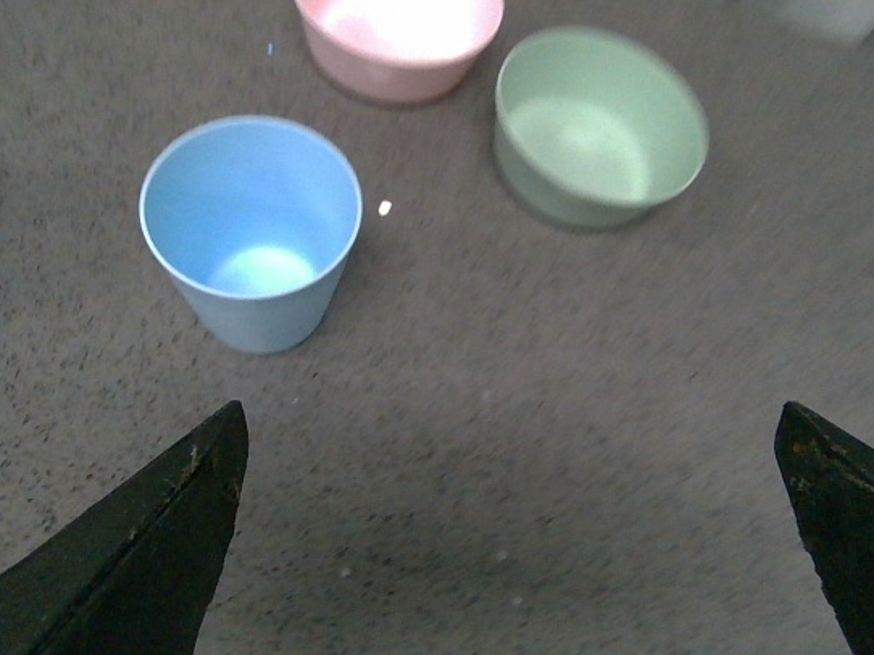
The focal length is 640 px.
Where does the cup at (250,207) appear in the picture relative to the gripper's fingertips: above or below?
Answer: above
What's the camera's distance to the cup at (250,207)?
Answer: approx. 10.9 inches
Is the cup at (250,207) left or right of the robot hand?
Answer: left
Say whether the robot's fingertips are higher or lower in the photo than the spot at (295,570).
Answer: higher
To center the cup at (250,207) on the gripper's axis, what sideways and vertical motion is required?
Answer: left 3.7 inches, then down 1.7 inches
